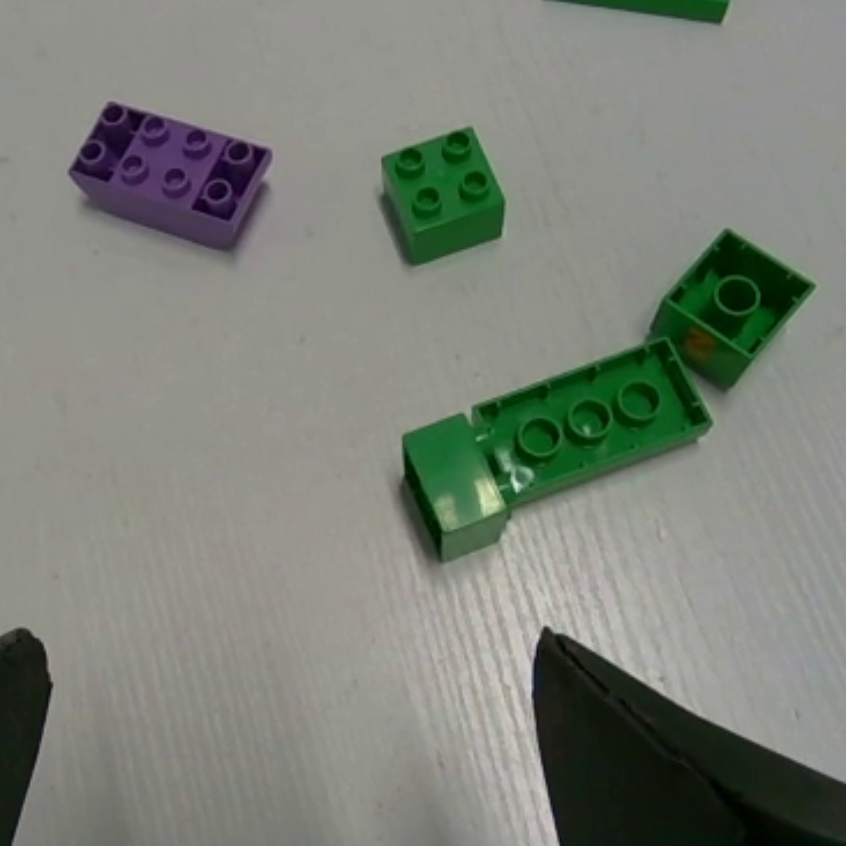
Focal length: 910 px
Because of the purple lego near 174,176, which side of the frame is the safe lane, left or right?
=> Right.
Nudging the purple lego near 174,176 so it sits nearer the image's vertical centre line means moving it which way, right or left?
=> Right.
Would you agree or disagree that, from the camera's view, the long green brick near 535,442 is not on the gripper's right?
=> Disagree.
